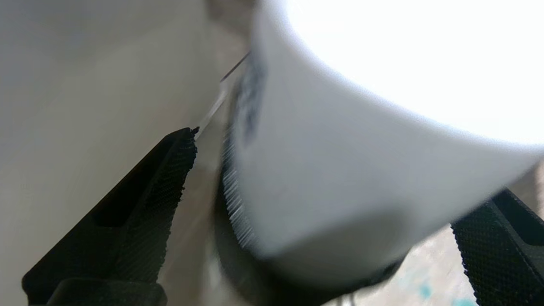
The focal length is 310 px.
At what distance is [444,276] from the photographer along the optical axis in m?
0.278

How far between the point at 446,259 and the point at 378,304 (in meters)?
0.089

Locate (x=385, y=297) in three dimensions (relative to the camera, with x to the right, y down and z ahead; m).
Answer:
(0.096, 0.122, 0.256)

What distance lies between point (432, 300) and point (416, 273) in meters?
0.025

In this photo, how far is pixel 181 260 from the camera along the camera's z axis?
242 mm

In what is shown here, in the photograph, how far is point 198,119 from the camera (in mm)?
310

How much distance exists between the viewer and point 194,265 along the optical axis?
242 mm

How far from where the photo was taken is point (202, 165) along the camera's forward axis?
0.978 ft

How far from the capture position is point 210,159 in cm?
30.5

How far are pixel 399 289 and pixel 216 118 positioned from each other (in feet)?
0.786

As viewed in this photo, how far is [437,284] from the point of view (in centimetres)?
27.2

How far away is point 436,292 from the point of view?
0.880 feet

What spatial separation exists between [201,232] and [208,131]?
10.6cm

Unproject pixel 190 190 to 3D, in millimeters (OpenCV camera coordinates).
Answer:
(-71, 33, 278)

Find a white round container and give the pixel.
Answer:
(360,167)
